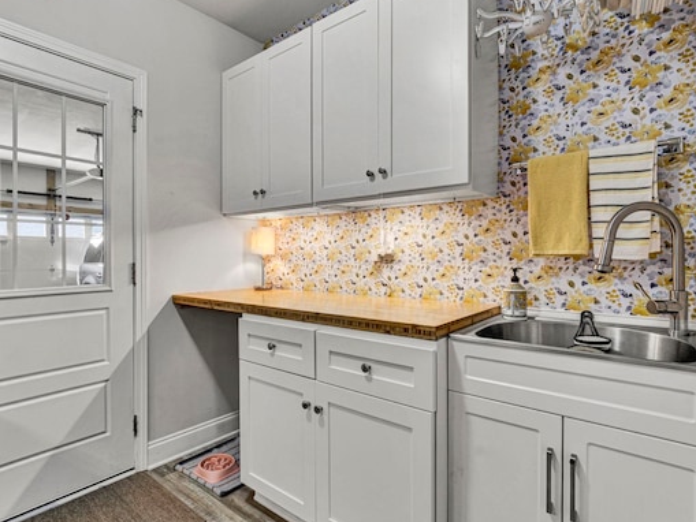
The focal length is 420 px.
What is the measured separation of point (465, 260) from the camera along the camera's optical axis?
2034 mm

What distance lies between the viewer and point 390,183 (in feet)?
6.08

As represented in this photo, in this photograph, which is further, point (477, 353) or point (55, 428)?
point (55, 428)

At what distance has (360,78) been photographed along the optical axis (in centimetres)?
192

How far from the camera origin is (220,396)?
266cm

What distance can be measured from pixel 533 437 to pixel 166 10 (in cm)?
271

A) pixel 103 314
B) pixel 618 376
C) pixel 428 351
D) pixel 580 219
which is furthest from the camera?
pixel 103 314

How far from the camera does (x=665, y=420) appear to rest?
1.12 meters

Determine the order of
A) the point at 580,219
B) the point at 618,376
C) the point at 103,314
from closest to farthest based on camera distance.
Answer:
the point at 618,376 < the point at 580,219 < the point at 103,314

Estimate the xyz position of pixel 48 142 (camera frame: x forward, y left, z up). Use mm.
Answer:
(1861, 1389, 549)

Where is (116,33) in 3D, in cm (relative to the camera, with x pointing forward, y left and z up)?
(209, 120, 118)

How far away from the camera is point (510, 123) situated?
191 cm

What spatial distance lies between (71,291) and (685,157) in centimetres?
263

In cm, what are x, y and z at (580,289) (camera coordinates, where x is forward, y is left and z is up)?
(176, -94, -11)

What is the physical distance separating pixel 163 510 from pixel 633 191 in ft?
7.70

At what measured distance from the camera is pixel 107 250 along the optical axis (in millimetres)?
2077

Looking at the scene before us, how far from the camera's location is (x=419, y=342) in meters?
1.43

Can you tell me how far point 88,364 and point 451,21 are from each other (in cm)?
227

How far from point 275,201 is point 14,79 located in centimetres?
128

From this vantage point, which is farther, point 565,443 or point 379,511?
point 379,511

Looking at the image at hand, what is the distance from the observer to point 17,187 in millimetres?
1763

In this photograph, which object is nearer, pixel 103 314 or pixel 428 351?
pixel 428 351

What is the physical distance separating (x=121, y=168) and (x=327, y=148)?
1.08 metres
